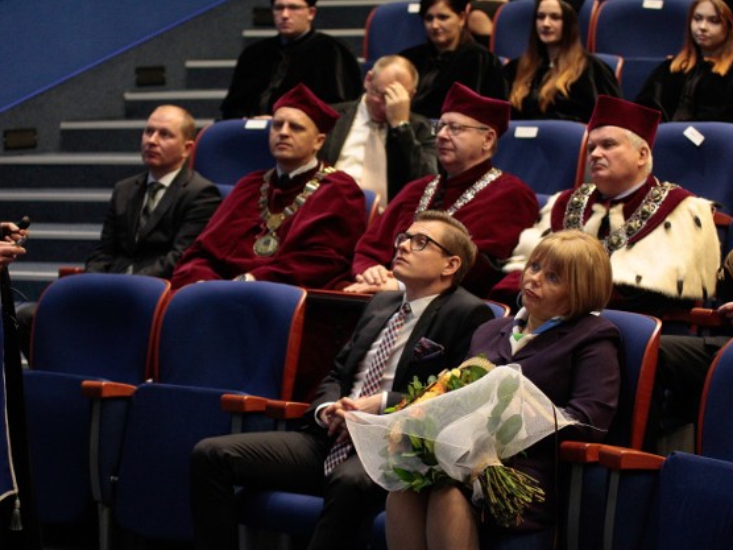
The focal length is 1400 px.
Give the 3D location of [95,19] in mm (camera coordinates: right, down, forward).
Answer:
(-1461, -1379, 7584)

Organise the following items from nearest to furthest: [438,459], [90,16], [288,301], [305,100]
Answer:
1. [438,459]
2. [288,301]
3. [305,100]
4. [90,16]

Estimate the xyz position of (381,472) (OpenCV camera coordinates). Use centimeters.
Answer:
(4, 48, 343)

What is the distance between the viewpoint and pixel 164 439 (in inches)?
165

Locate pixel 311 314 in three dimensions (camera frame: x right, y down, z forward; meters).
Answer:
(-0.17, 0.12, 4.41)

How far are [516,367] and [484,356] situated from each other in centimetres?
28

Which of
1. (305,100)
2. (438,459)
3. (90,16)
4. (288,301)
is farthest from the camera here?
(90,16)

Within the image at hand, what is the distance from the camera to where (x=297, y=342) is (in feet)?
13.8

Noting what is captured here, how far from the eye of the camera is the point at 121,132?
7157 millimetres

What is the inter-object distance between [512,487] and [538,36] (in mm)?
3095

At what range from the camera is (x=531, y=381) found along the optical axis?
11.7ft

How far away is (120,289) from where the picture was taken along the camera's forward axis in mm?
4578

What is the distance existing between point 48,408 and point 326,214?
1.20 metres

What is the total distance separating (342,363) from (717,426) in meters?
1.12

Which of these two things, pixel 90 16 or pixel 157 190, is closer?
pixel 157 190

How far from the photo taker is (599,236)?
4.46 m

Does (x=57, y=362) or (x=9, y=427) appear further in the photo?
(x=57, y=362)

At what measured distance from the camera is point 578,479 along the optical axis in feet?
11.3

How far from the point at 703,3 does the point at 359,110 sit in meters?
1.47

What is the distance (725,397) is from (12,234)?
1.89m

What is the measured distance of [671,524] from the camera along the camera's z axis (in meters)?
3.31

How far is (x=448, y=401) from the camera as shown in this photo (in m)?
3.37
